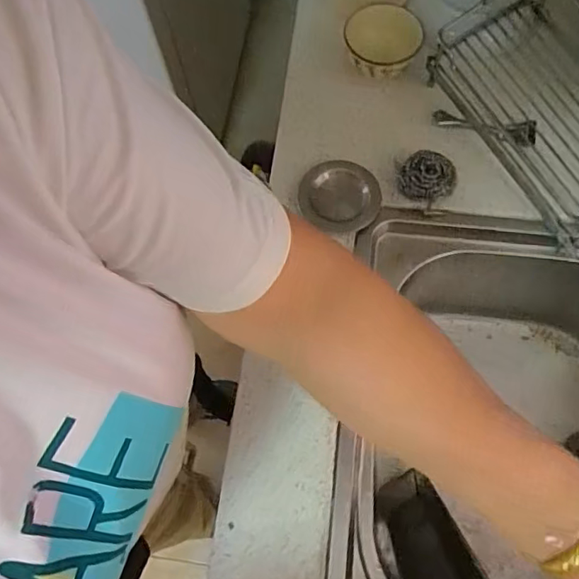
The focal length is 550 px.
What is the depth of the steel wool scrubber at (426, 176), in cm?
57.9
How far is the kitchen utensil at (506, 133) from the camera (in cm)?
60.6
